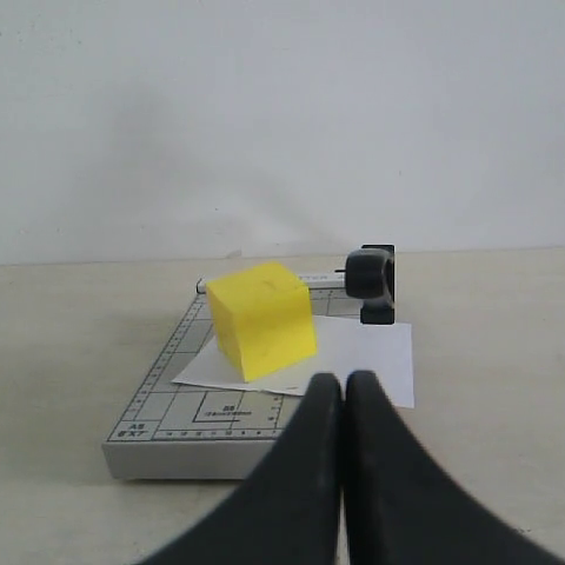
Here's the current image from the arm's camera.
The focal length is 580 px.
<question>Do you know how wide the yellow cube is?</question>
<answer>About 79 millimetres across.</answer>
